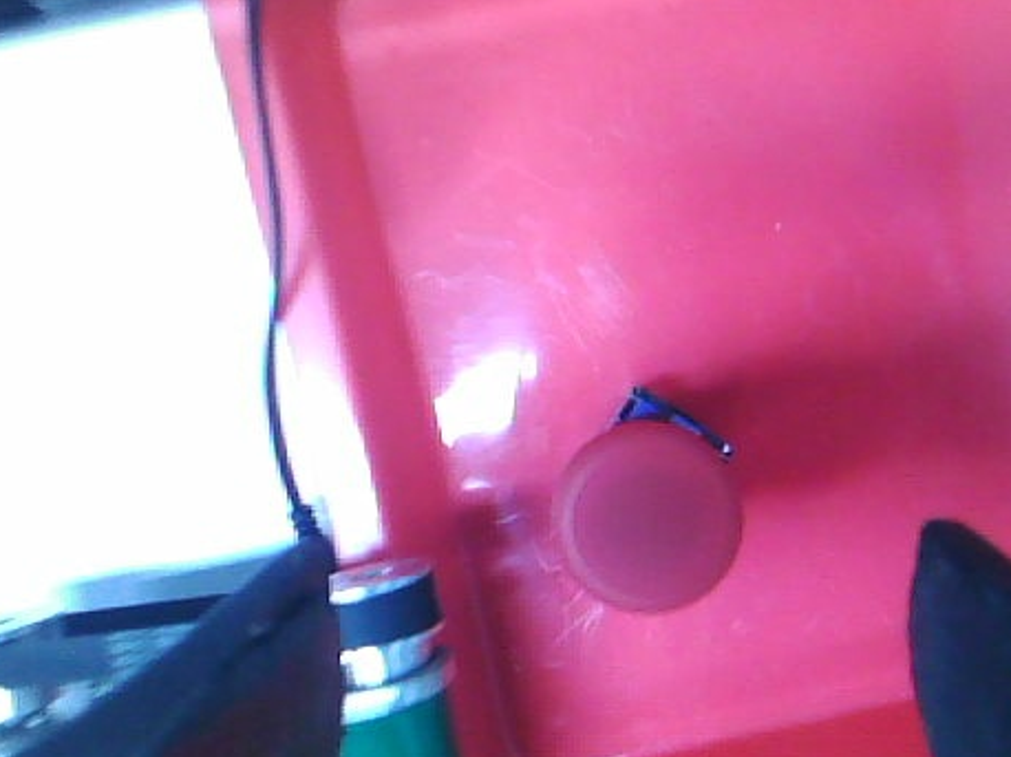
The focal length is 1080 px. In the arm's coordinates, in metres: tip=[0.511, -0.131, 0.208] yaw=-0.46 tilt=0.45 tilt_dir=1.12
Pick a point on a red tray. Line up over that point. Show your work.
Red tray: at (895, 142)
Going straight down, the gripper lands at: (642, 529)
Offset right in the picture ≈ 0.069 m
Offset up in the picture ≈ 0.093 m
Picture right, in the arm's axes = (cos(yaw), sin(yaw)) = (cos(-0.46), sin(-0.46)) = (0.896, -0.444)
Picture up, in the arm's axes = (-sin(yaw), cos(yaw)) = (0.444, 0.896)
Move = offset right · picture right + offset up · picture up = 0.069 · (0.896, -0.444) + 0.093 · (0.444, 0.896) = (0.103, 0.053) m
New position = tip + move = (0.511, -0.131) + (0.103, 0.053) = (0.614, -0.078) m
Distance to move = √(0.103² + 0.053²) = 0.116 m
Lined up to begin with (within 0.02 m)? 0.116 ≥ 0.02, so no
